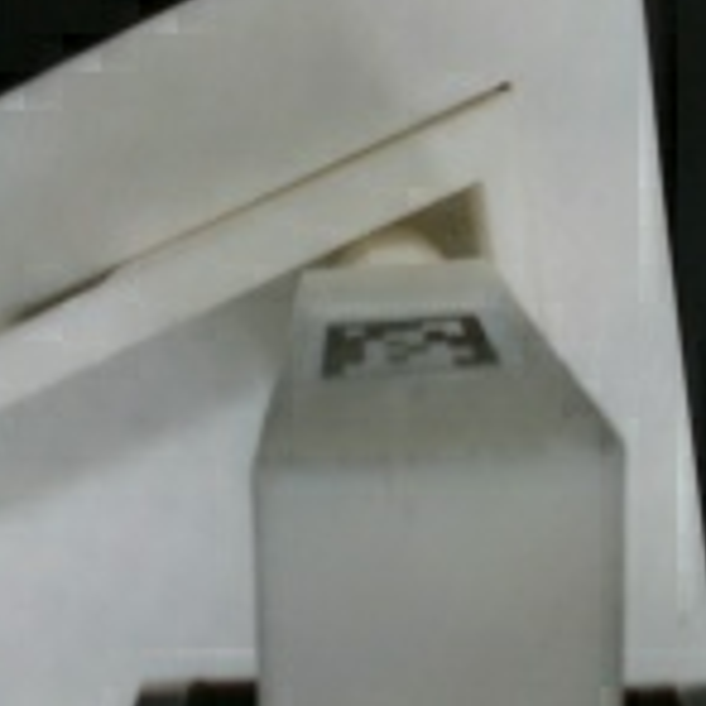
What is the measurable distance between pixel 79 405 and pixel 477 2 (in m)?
0.098

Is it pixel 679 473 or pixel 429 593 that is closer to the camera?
pixel 429 593

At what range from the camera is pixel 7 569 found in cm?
17.1

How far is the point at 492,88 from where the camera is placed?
0.118m

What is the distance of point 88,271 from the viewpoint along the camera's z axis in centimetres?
13.1

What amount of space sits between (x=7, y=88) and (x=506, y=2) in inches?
4.11

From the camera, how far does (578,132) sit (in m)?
0.117

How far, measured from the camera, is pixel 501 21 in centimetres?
11.6

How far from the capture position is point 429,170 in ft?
0.396

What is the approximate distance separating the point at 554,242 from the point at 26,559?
0.396 feet

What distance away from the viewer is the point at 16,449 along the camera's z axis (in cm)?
16.6

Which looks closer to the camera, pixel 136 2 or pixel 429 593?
pixel 429 593

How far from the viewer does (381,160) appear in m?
0.122

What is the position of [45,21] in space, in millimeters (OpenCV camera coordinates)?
(-62, -38, 156)

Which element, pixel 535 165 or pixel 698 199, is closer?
pixel 535 165

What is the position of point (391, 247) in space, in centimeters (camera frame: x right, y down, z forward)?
(0.6, -1.0, 12.7)

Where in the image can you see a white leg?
(434, 573)

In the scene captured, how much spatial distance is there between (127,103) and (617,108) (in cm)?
7.9
